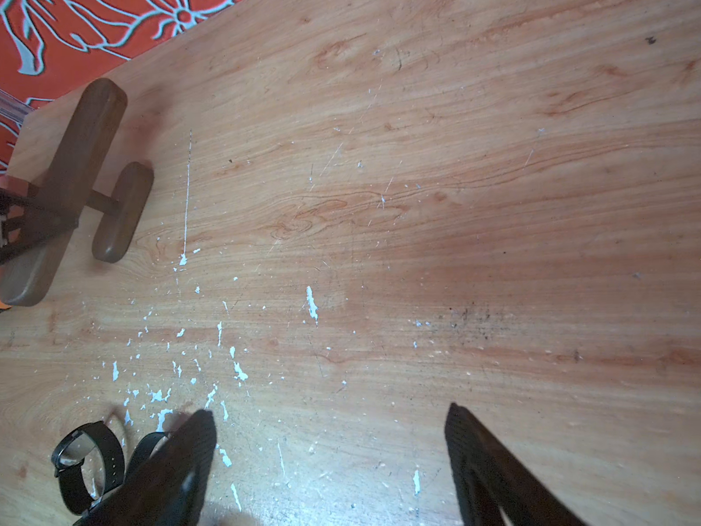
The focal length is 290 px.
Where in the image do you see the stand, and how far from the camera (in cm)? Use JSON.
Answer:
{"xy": [101, 109], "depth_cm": 29.5}

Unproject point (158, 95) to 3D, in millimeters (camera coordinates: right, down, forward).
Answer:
(-293, -239, 426)

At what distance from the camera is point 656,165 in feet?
0.643

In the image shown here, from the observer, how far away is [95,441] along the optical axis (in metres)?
0.271

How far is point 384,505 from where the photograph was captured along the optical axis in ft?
0.660

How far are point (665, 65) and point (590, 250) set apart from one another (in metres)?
0.128

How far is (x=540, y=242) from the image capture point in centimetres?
20.8

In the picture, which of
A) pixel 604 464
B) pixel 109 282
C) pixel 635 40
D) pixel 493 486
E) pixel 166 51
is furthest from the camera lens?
pixel 166 51

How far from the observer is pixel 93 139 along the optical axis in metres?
0.293

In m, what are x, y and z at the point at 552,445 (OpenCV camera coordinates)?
(0.116, 0.098, 0.181)

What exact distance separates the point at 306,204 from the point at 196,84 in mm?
277

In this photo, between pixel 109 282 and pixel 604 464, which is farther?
pixel 109 282

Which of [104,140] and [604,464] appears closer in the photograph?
[604,464]

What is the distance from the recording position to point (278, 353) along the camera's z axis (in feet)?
0.836

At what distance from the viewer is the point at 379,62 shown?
0.958 ft

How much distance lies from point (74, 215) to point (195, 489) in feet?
1.123

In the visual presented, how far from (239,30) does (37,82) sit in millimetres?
515

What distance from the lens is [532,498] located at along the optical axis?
66 millimetres
